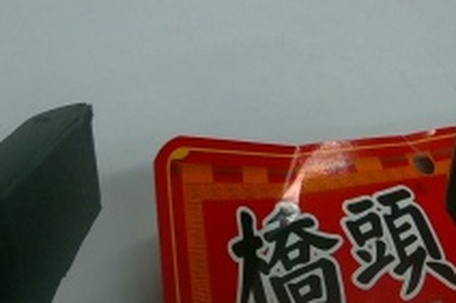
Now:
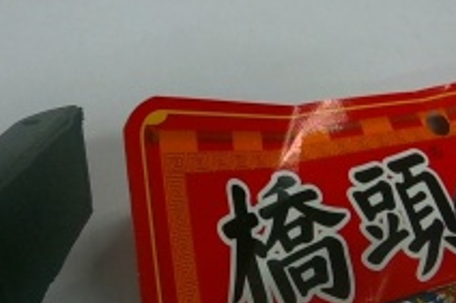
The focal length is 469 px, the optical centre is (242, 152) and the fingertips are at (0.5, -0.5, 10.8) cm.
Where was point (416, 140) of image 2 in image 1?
[403, 178]
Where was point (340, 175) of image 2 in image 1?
[335, 206]
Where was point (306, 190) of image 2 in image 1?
[304, 218]
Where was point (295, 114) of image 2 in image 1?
[297, 154]
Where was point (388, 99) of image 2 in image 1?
[379, 142]
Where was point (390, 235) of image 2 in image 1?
[377, 259]
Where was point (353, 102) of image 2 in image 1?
[349, 143]
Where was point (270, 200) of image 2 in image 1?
[273, 225]
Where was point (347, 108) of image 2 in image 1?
[343, 149]
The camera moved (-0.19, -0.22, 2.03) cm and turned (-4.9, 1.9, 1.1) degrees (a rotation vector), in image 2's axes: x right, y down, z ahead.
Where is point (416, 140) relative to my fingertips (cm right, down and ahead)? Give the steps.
Same point in image 1: (403, 178)
Lens distortion: small
With the camera's turn undone = (403, 178) rotated by (4.9, -1.9, -1.1) degrees = (386, 135)
Parallax in x = 386 - 416 = -30 px
Pixels from centre = 386 - 242 = 144 px
Depth = (focal length * move right - pixels from centre * move ahead) / parallax = (469 * (-0.19) - 144 * 2.03) / (-30) = (-89.11 - 292.32) / (-30) = -381.43 / (-30) = 12.7 cm
Right of the camera = (x - centre x) * depth / focal length = (416 - 242) * 12.7 / 469 = 4.7 cm
Down from the camera = (y - centre y) * depth / focal length = (140 - 152) * 12.7 / 469 = -0.3 cm
From the fingertips = (right, down, depth) - fingertips = (4.7, -0.3, 12.7) - (0.5, -0.5, 10.8) = (4.2, 0.2, 1.9) cm
Between the fingers? no
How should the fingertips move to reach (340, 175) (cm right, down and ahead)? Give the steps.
Same point in image 1: (335, 206)
Lens distortion: small
With the camera's turn undone = (335, 206) rotated by (4.9, -1.9, -1.1) degrees = (319, 164)
Parallax in x = 319 - 340 = -21 px
Pixels from centre = 319 - 242 = 77 px
Depth = (focal length * move right - pixels from centre * move ahead) / parallax = (469 * (-0.19) - 77 * 2.03) / (-21) = (-89.11 - 156.31) / (-21) = -245.42 / (-21) = 11.7 cm
Right of the camera = (x - centre x) * depth / focal length = (340 - 242) * 11.7 / 469 = 2.4 cm
Down from the camera = (y - centre y) * depth / focal length = (175 - 152) * 11.7 / 469 = 0.6 cm
From the fingertips = (right, down, depth) - fingertips = (2.4, 0.6, 11.7) - (0.5, -0.5, 10.8) = (1.9, 1.1, 0.9) cm
Between the fingers? maybe
